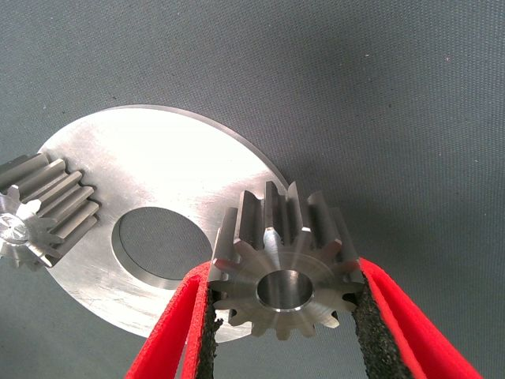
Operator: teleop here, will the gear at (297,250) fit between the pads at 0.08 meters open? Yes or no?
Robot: yes
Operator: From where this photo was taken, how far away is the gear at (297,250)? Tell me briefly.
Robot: The estimated depth of the gear at (297,250) from the camera is 7.5 centimeters.
